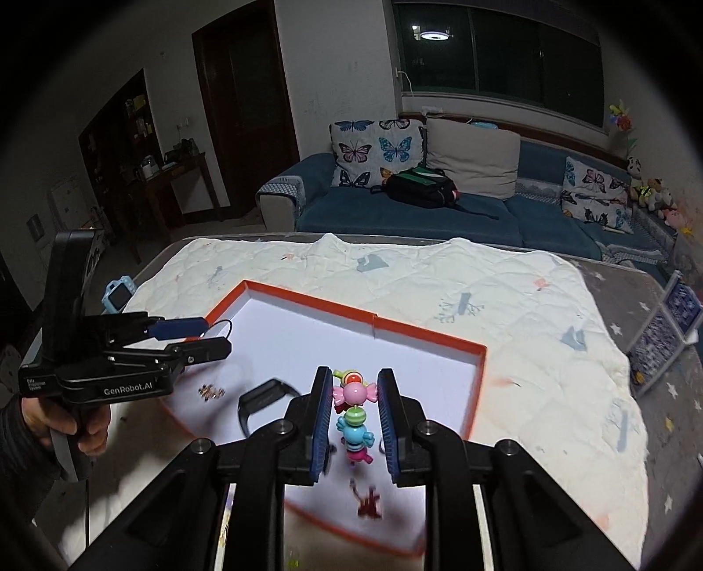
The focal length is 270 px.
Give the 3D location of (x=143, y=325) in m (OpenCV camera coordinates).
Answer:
(-0.190, 0.020, 0.191)

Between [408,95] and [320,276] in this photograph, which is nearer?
[320,276]

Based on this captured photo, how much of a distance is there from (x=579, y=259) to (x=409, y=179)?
112.3 cm

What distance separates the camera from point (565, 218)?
3.906 ft

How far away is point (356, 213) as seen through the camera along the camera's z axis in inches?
51.43

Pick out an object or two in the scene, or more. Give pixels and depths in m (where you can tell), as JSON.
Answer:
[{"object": "small red trinket", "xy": [369, 505], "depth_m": 0.163}, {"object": "colourful bead bracelet", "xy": [353, 393]}, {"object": "blue toy watch", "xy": [118, 296]}, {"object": "sofa", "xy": [417, 218], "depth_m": 1.216}, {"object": "black wristband", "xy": [263, 397], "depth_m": 0.226}]

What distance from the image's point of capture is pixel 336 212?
133.8 cm

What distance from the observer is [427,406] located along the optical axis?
221 millimetres

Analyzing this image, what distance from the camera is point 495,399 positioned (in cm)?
21.2

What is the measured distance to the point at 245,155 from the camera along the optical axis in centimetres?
202.7

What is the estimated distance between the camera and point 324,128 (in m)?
1.71

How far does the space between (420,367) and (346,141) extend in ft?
5.54

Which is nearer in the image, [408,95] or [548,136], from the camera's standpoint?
[548,136]

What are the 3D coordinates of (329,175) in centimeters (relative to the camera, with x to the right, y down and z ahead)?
(-15.4, -82.9, 160.3)

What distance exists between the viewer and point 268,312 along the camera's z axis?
0.33 meters

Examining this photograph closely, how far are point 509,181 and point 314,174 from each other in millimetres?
1211

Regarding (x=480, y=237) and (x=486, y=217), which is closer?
(x=480, y=237)

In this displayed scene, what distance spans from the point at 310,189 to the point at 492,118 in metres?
1.70
